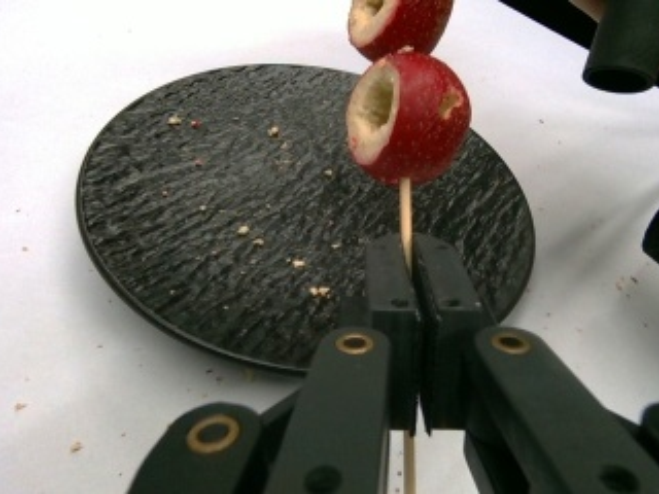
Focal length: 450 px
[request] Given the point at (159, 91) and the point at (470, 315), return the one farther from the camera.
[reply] The point at (159, 91)
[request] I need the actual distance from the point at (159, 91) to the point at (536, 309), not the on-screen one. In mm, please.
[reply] 221 mm
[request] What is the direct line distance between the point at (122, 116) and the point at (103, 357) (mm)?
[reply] 119 mm
